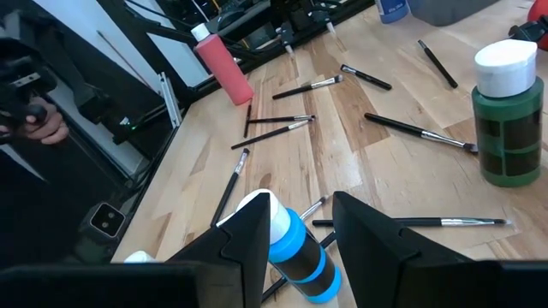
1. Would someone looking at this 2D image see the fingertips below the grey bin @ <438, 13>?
yes
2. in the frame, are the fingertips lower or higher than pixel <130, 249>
higher
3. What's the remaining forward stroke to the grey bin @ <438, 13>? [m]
approximately 0.350 metres
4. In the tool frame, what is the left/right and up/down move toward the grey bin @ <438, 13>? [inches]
8.6 inches to the right and 4.2 inches up
